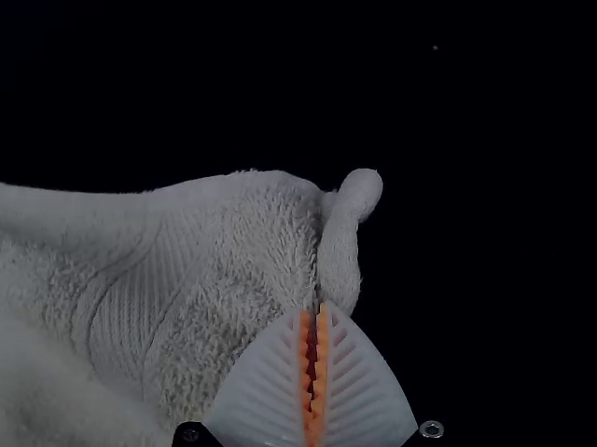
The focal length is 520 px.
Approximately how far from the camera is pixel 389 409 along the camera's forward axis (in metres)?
0.092

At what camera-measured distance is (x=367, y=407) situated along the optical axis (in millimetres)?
93

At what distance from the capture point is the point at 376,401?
9.4 centimetres
